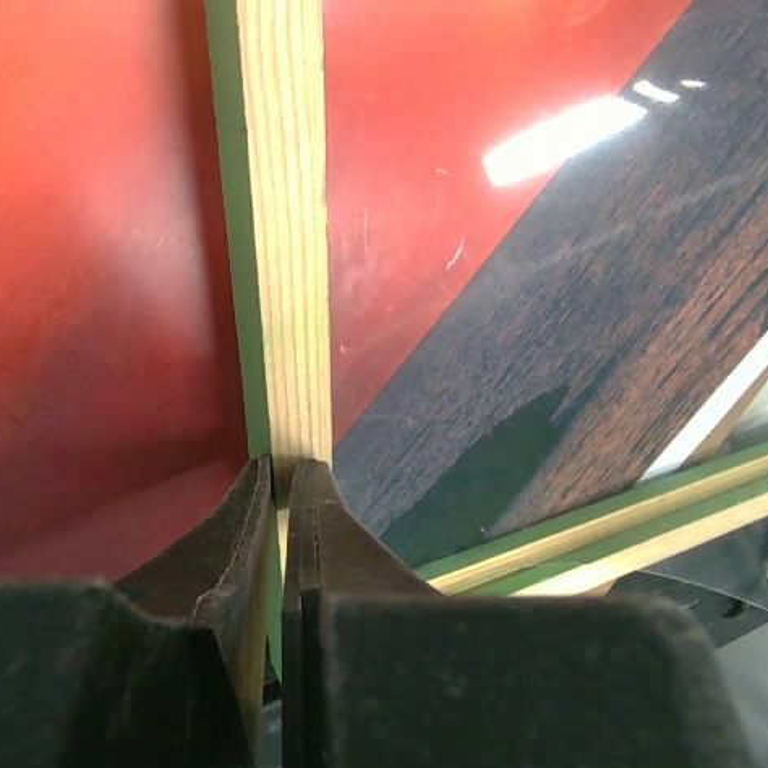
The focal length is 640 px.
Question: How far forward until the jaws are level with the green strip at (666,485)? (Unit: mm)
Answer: 53 mm

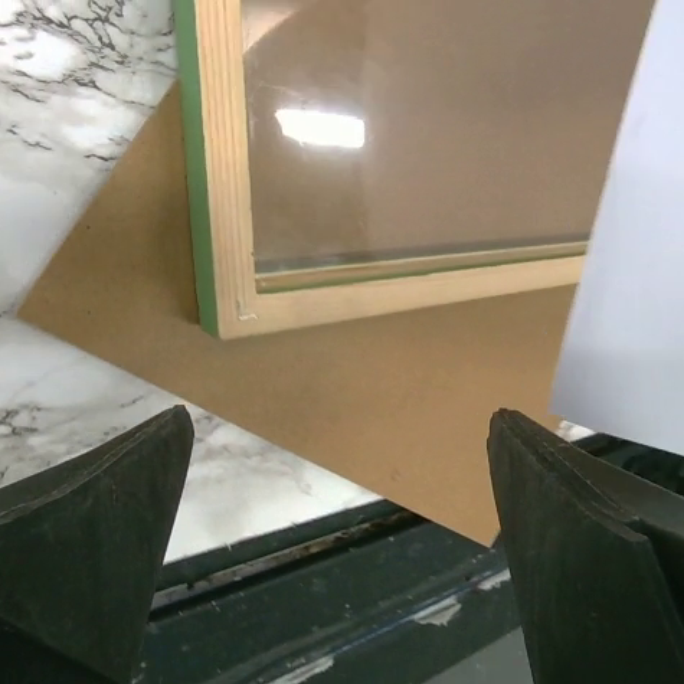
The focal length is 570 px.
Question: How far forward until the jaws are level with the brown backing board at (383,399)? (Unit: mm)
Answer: 81 mm

